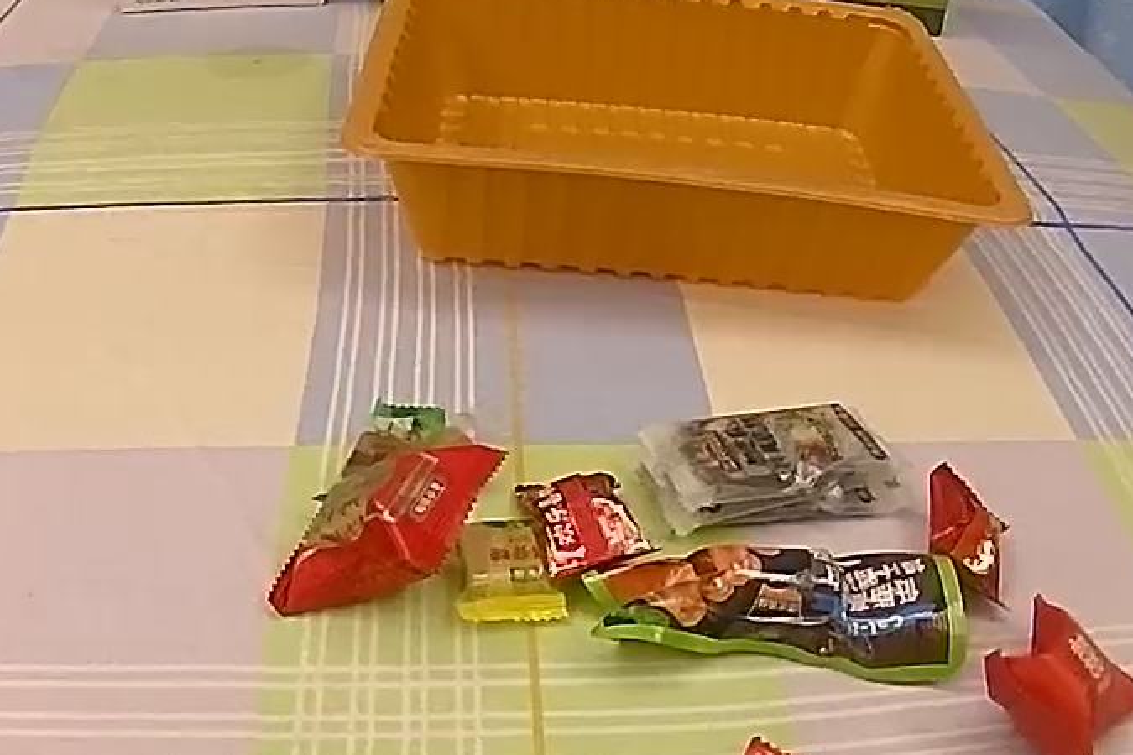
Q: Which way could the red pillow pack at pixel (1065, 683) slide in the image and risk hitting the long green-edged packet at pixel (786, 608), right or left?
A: Left
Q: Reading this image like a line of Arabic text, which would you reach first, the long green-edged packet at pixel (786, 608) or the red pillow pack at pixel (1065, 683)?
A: The red pillow pack
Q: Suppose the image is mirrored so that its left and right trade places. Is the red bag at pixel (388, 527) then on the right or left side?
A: Right
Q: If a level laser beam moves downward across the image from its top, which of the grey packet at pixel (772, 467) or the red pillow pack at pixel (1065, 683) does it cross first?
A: The grey packet
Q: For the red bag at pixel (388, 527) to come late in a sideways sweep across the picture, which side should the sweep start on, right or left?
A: Right
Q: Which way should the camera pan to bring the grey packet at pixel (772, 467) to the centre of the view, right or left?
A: Right
